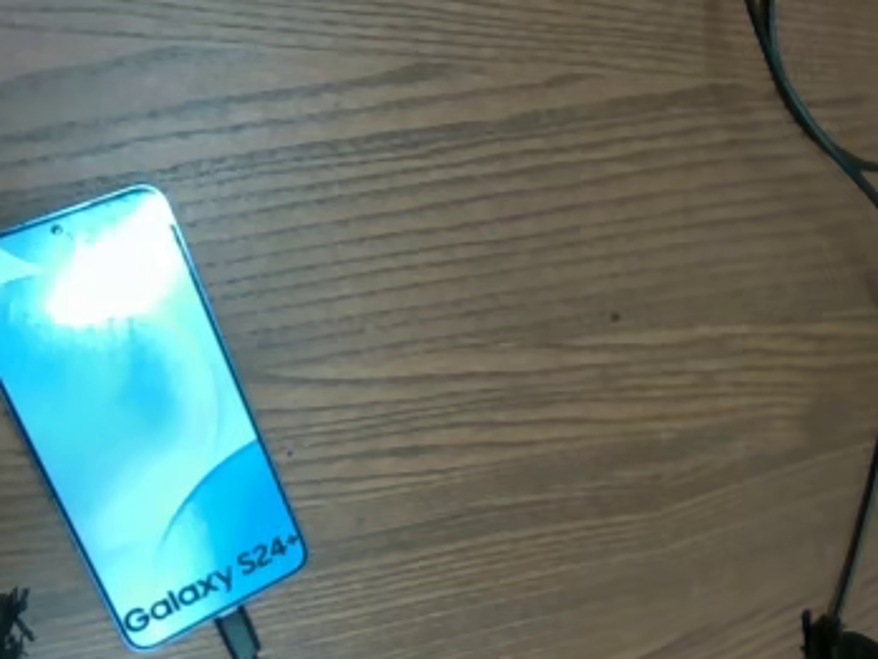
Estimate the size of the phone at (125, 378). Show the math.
Real span: about 15.5 cm
Edge pixels: (45, 217), (236, 601)
Span in pixels = sqrt((236 - 45)^2 + (601 - 217)^2) = 429 px
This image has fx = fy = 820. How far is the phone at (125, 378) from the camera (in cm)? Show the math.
Depth = focal length * real span / span in pixels = 820 * 15.5 / 429 = 29.6 cm
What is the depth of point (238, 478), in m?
0.310
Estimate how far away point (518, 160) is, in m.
0.359
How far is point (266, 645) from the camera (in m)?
0.333
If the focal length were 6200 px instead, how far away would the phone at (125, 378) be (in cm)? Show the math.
Depth = focal length * real span / span in pixels = 6200 * 15.5 / 429 = 224.0 cm
